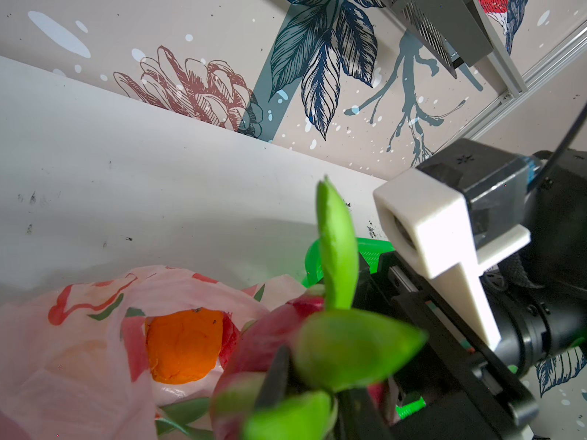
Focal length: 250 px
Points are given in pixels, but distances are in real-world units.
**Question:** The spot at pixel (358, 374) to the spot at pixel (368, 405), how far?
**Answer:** 0.7 centimetres

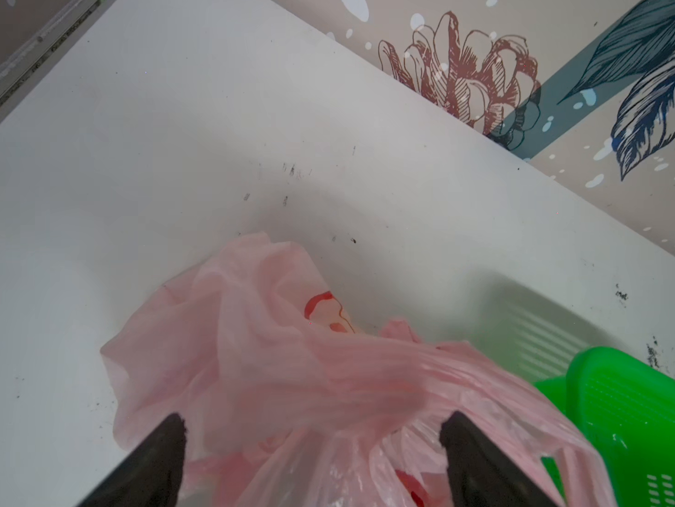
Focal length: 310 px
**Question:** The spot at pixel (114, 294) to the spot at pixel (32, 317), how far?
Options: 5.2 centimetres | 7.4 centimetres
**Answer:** 5.2 centimetres

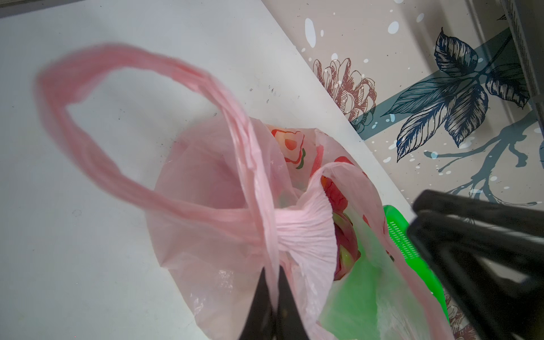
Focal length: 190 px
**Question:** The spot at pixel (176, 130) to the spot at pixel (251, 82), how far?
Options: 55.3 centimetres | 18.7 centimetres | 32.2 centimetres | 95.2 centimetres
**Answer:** 18.7 centimetres

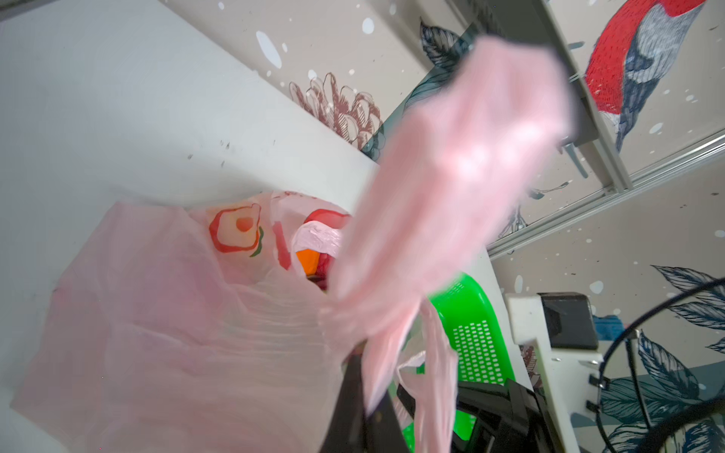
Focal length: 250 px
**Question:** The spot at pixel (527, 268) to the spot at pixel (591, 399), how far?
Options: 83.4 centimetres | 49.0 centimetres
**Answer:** 83.4 centimetres

